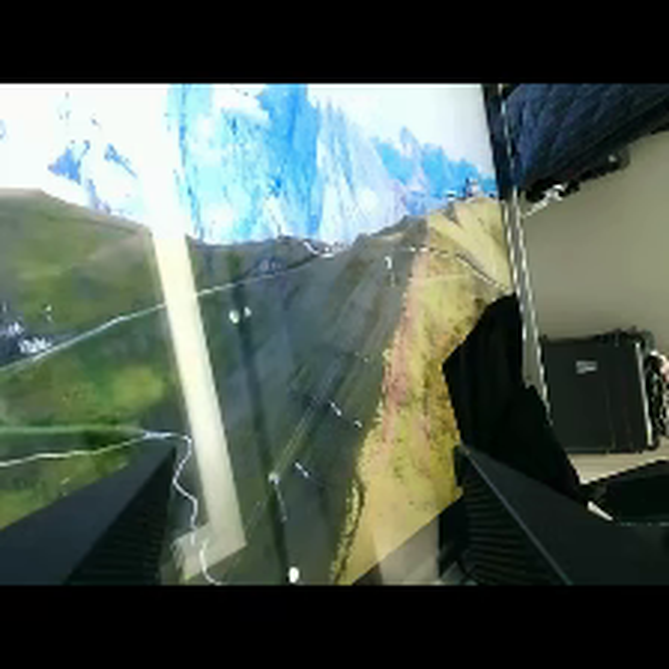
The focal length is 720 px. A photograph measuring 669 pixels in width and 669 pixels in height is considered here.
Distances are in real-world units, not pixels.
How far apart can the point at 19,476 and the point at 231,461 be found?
0.612 ft

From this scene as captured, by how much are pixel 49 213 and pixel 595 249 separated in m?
2.580

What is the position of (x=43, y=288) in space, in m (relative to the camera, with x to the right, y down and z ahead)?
(-0.176, -0.038, 0.468)

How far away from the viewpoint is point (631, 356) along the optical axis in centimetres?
272.2

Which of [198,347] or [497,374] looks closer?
[198,347]

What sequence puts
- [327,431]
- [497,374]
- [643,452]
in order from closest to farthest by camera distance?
[327,431] < [497,374] < [643,452]

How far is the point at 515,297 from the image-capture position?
102.0cm

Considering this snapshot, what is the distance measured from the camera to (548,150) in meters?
1.028

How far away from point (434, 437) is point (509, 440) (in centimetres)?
18.0

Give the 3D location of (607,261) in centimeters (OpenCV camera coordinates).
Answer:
(110.8, -32.0, 269.2)

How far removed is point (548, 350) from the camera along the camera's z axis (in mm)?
2929

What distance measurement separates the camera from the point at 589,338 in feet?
9.223

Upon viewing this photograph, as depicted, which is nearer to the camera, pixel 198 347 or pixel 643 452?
pixel 198 347

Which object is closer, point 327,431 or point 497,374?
point 327,431

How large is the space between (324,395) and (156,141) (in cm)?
28.3

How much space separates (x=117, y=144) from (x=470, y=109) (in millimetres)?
666

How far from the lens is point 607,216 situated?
2.659m

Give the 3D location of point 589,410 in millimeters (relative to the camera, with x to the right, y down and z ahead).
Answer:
(1103, 257, 2854)

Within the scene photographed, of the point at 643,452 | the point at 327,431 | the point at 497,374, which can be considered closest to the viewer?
the point at 327,431

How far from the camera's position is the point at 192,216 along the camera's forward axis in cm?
58.2

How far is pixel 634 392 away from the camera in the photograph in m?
2.733

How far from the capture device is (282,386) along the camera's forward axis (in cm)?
64.9

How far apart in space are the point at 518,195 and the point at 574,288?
1843 mm
